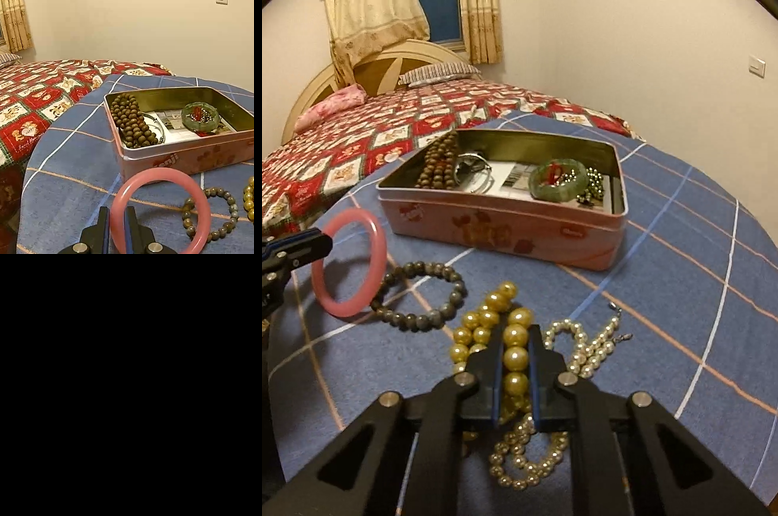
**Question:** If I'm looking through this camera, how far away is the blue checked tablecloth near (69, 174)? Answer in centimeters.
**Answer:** 18.9 centimetres

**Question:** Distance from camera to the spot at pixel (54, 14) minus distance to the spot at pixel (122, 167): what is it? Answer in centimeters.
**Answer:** 182.1 centimetres

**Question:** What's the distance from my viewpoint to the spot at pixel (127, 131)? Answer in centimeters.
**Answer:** 21.5 centimetres

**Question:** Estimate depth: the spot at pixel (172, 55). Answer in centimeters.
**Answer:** 144.3 centimetres

